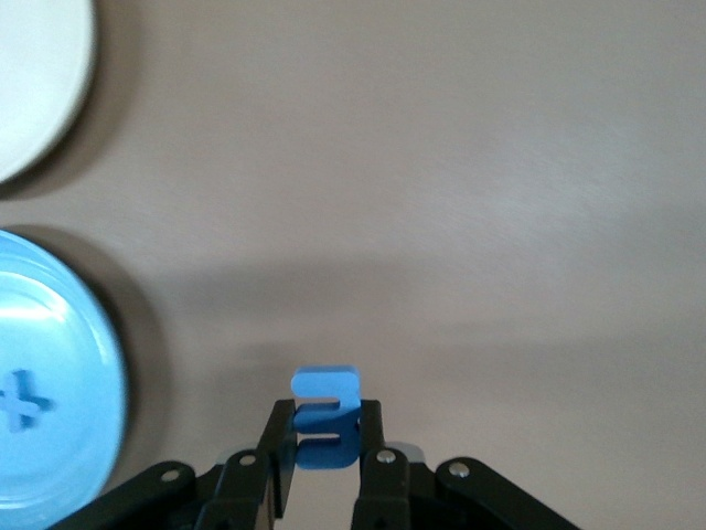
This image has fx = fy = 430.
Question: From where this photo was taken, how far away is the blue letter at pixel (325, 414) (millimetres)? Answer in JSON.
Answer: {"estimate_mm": 143}

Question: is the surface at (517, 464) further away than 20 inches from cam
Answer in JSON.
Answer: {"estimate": false}

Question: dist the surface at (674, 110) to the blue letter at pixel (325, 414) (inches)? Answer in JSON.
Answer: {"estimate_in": 10.1}

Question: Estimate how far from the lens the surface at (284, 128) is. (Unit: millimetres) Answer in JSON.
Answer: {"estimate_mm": 261}

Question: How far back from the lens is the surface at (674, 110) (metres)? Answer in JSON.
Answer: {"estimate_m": 0.241}

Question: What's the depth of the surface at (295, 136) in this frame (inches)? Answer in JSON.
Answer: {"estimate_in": 10.3}

